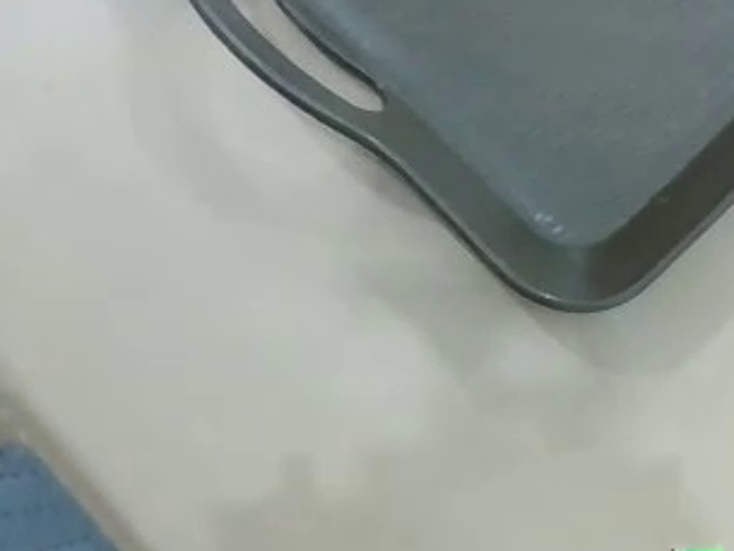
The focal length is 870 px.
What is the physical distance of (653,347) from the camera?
0.939ft

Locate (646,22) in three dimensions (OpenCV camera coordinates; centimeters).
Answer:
(9.9, -9.1, 29.2)

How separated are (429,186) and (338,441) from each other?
0.305 ft

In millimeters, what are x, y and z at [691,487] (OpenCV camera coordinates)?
(112, 71, 280)

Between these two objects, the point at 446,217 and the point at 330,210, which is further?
the point at 330,210

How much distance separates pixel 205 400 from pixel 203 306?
0.110 ft

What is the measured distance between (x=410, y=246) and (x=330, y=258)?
0.091 ft

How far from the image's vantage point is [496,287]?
295 mm

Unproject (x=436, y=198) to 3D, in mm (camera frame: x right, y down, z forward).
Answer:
(22, -24, 272)

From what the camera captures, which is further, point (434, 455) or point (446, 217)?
point (434, 455)

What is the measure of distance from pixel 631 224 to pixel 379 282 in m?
0.09

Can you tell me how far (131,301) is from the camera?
1.020ft

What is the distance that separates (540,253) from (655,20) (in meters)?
0.10

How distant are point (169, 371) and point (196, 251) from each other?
0.145 ft

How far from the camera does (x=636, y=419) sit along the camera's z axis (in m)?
0.28

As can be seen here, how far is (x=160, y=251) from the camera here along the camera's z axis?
31.1cm

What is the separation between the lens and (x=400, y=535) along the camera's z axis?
291 millimetres

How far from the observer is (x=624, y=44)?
0.960 ft

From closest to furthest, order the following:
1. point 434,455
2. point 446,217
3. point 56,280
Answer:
point 446,217 → point 434,455 → point 56,280

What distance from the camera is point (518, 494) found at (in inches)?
11.30

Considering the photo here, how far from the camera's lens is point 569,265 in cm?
27.9

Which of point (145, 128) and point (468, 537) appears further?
point (145, 128)

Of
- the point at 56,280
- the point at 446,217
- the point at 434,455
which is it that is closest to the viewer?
the point at 446,217
